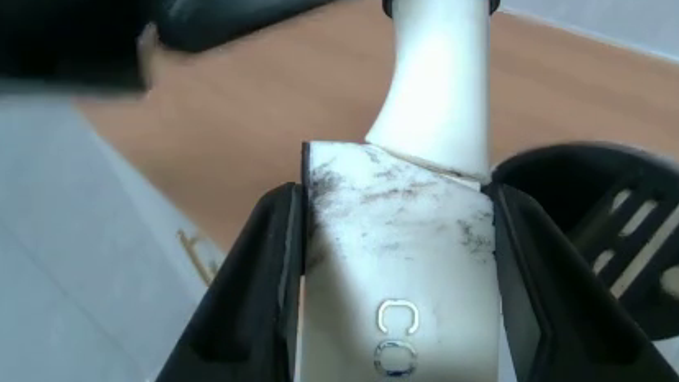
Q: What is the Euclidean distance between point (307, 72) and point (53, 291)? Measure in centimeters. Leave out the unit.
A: 65.4
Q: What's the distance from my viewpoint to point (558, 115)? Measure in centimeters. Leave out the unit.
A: 66.1
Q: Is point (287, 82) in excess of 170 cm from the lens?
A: no
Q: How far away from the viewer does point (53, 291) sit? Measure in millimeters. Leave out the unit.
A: 1033
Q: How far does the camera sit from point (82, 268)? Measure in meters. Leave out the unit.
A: 1.055
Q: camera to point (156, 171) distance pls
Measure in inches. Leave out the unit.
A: 28.9
